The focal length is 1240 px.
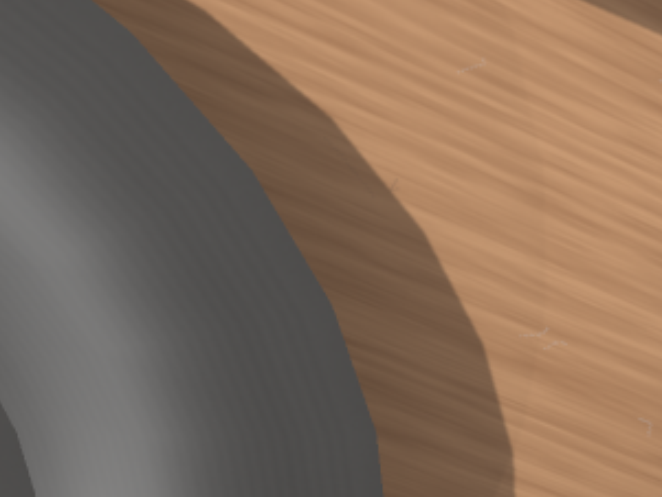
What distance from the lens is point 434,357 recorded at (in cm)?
16.2

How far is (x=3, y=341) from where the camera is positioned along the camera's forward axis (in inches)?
5.83

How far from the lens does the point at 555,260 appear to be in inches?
6.13

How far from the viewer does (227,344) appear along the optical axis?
14.0cm

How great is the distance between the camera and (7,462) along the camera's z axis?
160mm
